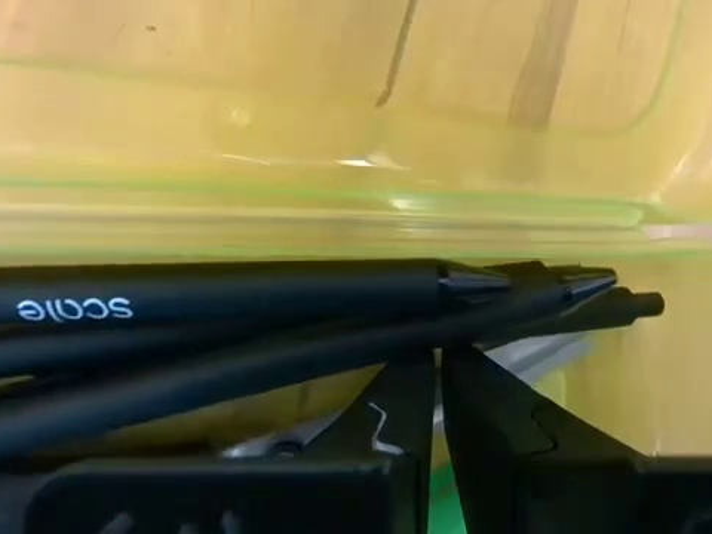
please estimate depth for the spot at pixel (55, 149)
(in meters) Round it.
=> about 0.11 metres
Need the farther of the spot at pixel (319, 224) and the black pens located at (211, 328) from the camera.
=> the spot at pixel (319, 224)
